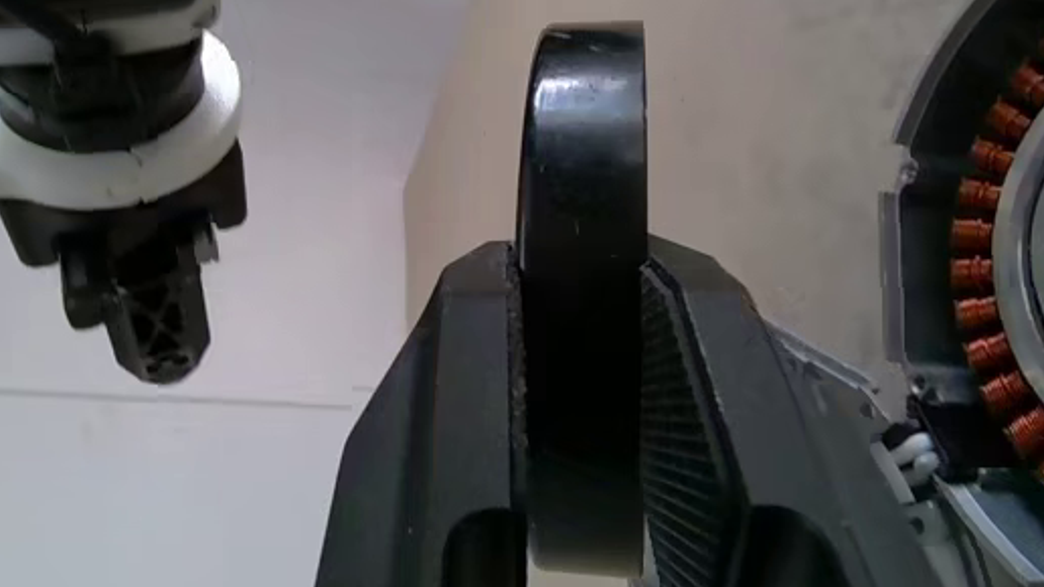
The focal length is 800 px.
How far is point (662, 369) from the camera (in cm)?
7.7
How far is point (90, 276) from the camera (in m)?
0.216
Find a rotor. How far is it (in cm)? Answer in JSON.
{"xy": [581, 314], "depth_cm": 8.6}
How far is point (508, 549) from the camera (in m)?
0.060
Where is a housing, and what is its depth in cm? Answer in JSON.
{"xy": [1030, 314], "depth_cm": 13.2}
